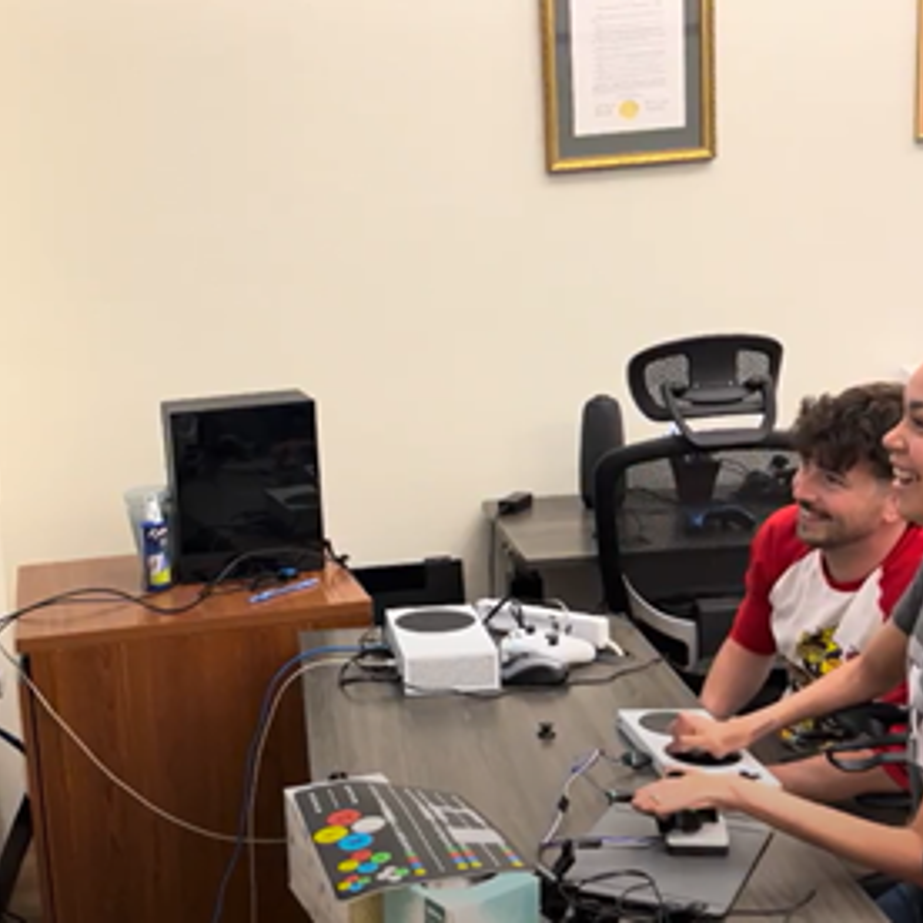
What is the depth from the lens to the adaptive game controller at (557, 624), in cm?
219.1
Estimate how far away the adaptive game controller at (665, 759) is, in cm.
174.9
